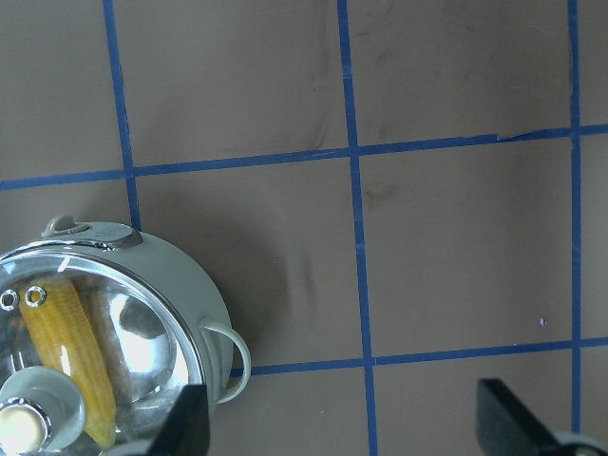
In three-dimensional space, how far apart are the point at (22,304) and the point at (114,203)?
approx. 13.6 cm
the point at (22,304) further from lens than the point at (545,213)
no
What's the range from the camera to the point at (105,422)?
approx. 41.0 cm
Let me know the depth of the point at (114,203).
approx. 47.9 cm
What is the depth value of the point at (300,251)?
approx. 48.4 cm
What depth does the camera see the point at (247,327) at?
approx. 49.6 cm
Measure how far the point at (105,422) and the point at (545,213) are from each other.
approx. 49.4 cm
